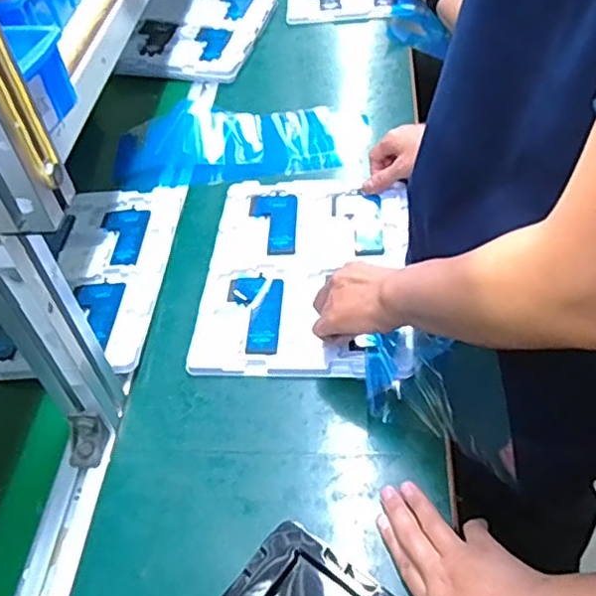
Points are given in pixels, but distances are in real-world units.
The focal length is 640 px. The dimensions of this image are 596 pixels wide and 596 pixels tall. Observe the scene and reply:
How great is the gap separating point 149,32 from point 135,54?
0.071 metres

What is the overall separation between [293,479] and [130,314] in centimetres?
25.6

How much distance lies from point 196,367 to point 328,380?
0.131 m

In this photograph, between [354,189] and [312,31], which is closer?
[354,189]

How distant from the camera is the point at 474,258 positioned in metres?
0.359

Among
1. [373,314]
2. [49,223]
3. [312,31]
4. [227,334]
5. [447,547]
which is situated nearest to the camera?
[49,223]

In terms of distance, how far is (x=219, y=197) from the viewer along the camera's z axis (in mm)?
801

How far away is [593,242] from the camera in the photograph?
27.0cm

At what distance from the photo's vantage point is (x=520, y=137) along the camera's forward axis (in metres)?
0.392

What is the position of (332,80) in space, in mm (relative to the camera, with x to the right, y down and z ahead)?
(54, -343, 994)

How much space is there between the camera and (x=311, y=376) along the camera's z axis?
611 mm

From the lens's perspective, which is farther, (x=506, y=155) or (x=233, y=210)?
(x=233, y=210)

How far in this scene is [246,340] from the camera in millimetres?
643

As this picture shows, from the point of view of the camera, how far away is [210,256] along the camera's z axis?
2.395 ft

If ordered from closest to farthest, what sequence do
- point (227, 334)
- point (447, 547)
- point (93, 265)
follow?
1. point (447, 547)
2. point (227, 334)
3. point (93, 265)

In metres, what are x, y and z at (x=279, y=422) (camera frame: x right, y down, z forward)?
(-0.017, 0.114, 0.585)

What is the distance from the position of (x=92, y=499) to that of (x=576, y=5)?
51.1 centimetres

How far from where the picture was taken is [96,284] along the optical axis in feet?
2.332

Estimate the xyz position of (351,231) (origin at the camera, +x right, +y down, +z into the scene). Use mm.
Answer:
(62, -77, 740)

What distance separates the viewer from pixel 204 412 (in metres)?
0.599

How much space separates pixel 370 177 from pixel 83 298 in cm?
36.7

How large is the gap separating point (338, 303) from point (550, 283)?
270 millimetres
